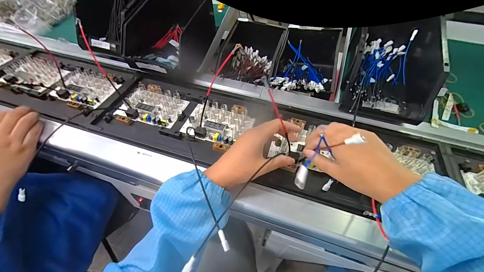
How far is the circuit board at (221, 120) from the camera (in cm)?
42.8
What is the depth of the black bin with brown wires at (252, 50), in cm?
60.8
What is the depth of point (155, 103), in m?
0.448
